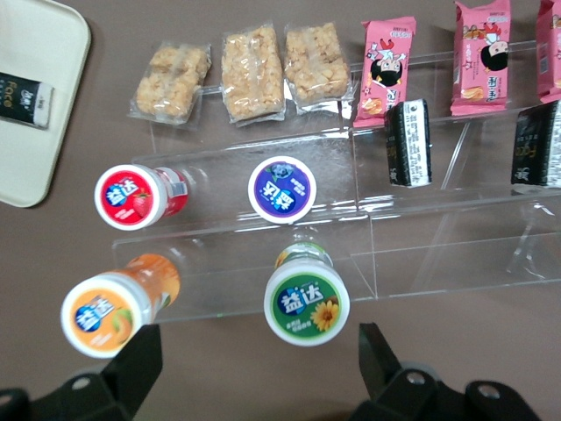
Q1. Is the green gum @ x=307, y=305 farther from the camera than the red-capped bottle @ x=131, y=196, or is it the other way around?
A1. The red-capped bottle

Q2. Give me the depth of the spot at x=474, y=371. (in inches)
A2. 18 inches

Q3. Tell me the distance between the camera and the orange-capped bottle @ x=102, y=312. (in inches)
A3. 9 inches

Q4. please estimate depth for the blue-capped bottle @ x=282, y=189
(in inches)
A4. 11 inches

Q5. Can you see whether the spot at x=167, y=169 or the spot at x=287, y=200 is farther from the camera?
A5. The spot at x=167, y=169

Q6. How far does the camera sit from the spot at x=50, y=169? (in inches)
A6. 17 inches

